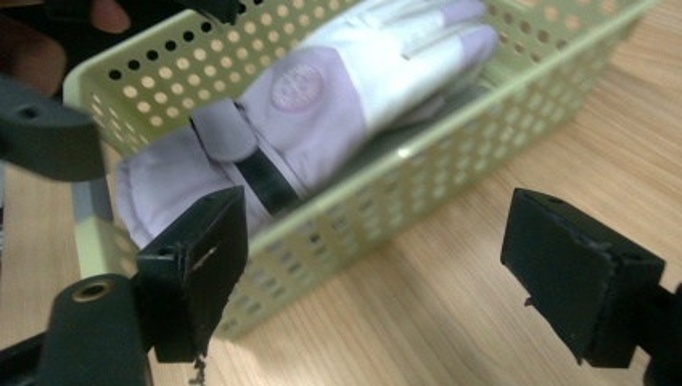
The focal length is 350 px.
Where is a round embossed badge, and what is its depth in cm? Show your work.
Pixel: (296, 89)
Edges: (278, 107), (316, 69)
Apparent size = sqrt((316 - 278)^2 + (107 - 69)^2) = 54 px
True size: about 3.0 cm
Distance = focal length * true size / apparent size = 350 * 3.0 / 54 = 19.4 cm
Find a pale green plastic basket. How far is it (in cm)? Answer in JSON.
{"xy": [188, 63], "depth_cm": 27.1}
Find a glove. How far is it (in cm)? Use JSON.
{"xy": [399, 49], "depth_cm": 19.3}
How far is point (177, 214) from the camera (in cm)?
16.1
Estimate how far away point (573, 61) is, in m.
0.17
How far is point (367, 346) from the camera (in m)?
0.18
